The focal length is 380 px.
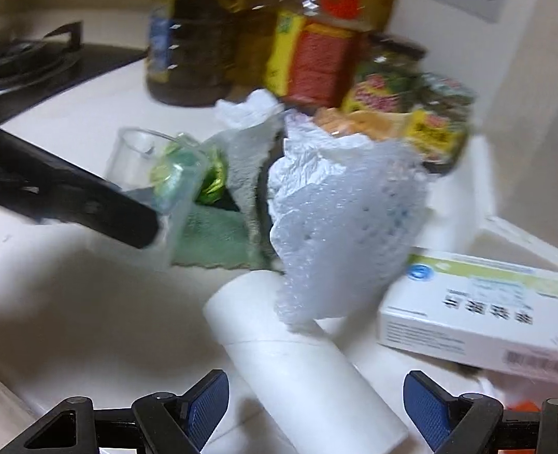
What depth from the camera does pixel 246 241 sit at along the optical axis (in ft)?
0.777

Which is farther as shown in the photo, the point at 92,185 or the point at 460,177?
the point at 460,177

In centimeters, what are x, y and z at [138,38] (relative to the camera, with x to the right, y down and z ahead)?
(-26.5, -35.7, 63.6)

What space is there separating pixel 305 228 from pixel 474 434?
0.119 m

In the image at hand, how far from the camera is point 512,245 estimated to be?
22.4 cm

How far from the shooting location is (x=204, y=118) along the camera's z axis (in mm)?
399

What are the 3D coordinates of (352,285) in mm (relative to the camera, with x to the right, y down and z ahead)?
(36, 28, 190)

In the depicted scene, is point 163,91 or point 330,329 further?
point 163,91

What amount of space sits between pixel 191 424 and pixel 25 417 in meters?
0.115

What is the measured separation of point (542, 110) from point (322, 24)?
24.0 centimetres

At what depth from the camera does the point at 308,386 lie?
151mm

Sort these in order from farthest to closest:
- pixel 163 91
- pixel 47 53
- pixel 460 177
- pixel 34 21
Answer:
1. pixel 34 21
2. pixel 47 53
3. pixel 163 91
4. pixel 460 177

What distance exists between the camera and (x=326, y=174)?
0.588 ft

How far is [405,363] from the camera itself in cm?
19.9

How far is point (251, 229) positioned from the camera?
0.233m

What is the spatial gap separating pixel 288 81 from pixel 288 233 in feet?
0.951

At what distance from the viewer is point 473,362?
0.180 meters

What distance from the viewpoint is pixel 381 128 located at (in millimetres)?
248

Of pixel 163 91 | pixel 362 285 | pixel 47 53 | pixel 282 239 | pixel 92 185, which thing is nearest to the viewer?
pixel 92 185

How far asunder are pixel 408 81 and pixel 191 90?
0.226m

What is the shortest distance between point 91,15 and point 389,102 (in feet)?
2.265

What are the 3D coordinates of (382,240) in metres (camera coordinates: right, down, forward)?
(0.053, 0.006, 0.197)

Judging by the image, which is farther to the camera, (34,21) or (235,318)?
(34,21)
